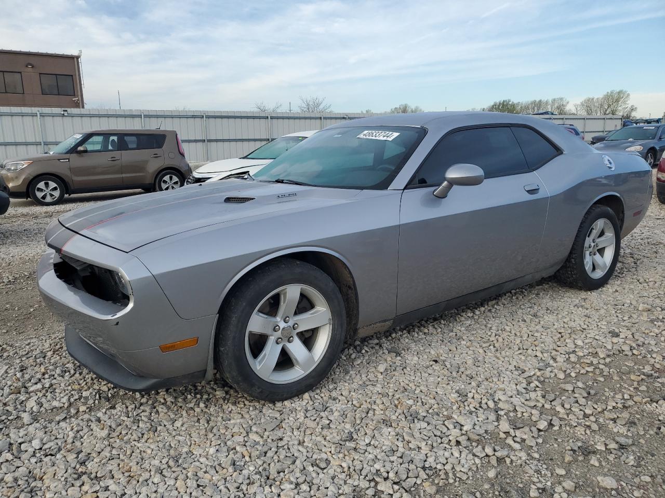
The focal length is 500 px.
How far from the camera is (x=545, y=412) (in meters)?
2.65

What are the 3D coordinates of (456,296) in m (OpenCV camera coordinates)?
(0.86, 0.33, 3.46)

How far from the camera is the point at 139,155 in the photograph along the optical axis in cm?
1181

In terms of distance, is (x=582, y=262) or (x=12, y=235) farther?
(x=12, y=235)

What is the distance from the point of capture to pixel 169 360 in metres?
2.40

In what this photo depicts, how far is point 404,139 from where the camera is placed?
3.37m

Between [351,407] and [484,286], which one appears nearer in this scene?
[351,407]

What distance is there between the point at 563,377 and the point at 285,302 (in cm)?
173

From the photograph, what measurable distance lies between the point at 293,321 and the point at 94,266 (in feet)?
3.50

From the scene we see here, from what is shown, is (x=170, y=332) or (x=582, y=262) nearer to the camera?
(x=170, y=332)

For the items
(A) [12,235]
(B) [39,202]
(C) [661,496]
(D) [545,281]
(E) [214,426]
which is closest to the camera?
(C) [661,496]

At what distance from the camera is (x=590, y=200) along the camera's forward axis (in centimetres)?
414

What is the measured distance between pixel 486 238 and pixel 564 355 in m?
0.90

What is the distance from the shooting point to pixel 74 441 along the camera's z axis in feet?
7.96

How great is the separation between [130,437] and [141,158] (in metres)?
10.4

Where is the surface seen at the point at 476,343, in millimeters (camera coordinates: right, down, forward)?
(987, 648, 3453)

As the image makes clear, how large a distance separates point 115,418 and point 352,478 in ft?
4.26

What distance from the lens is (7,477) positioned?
7.09 feet

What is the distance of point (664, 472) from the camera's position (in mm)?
2168

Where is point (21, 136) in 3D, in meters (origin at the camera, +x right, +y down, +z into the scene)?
(-10.81, -3.93, 17.47)

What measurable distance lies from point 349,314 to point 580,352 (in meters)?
1.58

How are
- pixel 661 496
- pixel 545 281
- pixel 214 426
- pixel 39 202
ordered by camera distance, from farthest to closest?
pixel 39 202, pixel 545 281, pixel 214 426, pixel 661 496

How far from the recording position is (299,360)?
2.75 m
